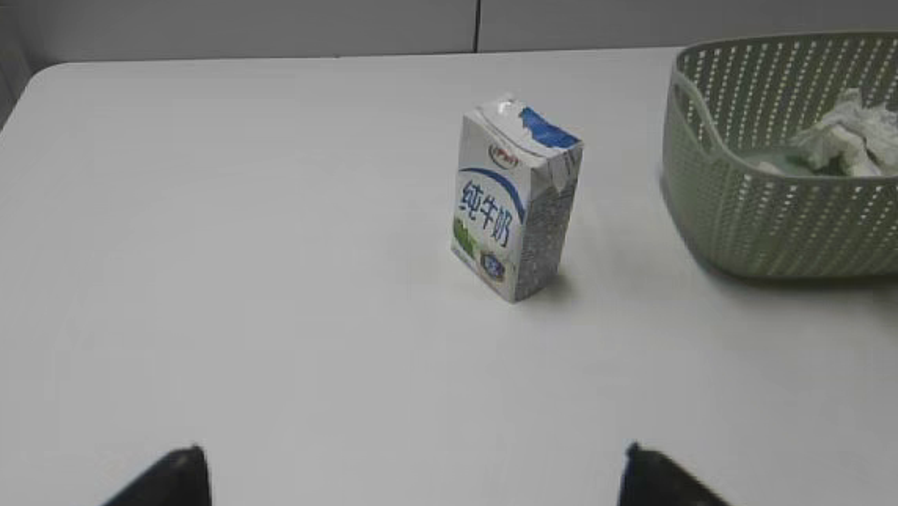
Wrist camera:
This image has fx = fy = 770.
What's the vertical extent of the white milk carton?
109 mm
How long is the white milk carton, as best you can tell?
114 mm
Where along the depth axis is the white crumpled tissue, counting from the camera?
534 mm
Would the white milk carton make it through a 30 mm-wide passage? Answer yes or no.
No
